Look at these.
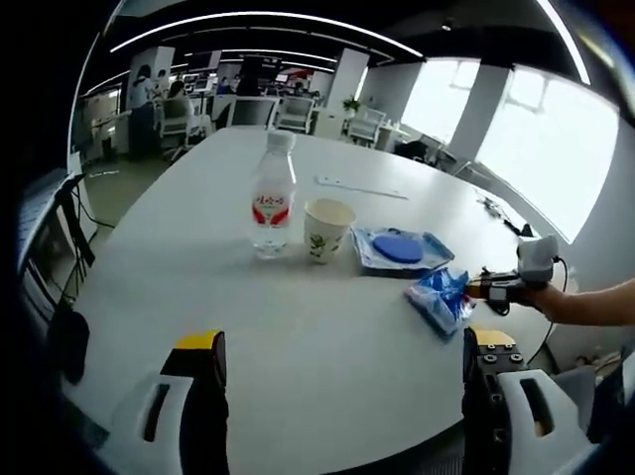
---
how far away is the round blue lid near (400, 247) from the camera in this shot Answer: 38.2 cm or so.
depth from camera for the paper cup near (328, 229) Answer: Depth: 27.1 cm.
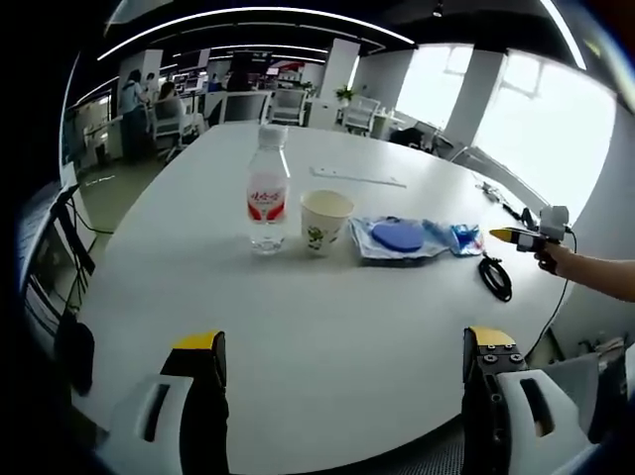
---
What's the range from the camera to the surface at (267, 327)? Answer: Somewhere near 21.4 cm.
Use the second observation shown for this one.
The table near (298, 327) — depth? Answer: Looks like 22.5 cm.
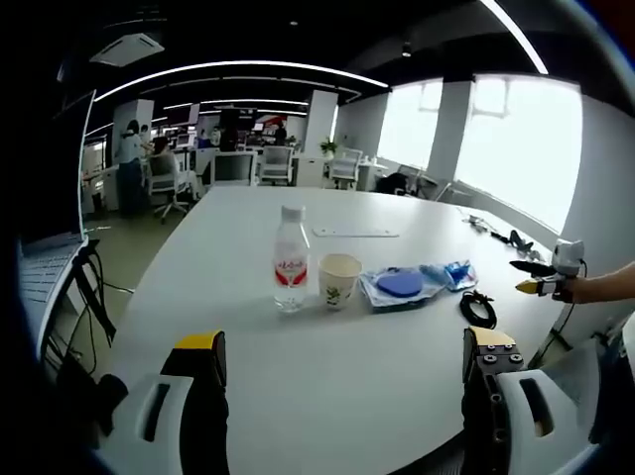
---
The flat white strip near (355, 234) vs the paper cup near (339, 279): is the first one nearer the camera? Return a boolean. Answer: false
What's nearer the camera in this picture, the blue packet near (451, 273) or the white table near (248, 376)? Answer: Should be the white table.
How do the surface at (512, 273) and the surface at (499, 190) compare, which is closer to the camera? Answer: Pretty sure it's the surface at (512, 273).
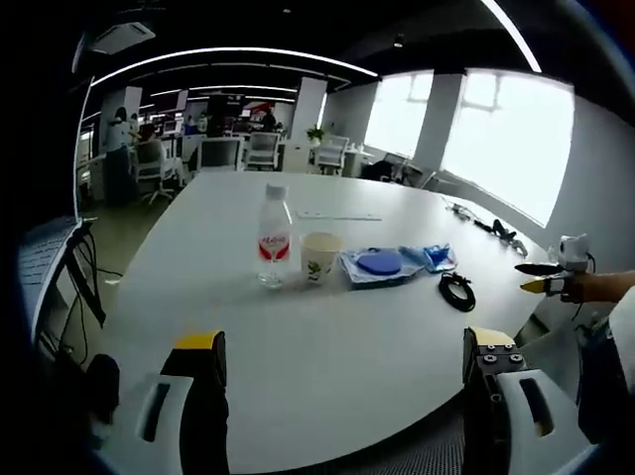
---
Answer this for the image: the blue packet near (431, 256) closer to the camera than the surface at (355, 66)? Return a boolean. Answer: true
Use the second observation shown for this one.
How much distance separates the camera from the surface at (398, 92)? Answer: Maybe 353.7 cm.
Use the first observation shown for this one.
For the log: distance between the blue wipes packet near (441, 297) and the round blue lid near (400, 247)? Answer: The distance is about 12.8 cm.
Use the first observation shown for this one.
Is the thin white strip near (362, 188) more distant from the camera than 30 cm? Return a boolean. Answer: true
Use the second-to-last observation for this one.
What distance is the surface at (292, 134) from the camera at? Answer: The depth is 545.7 cm.
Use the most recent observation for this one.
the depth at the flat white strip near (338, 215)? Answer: 69.2 cm, roughly.
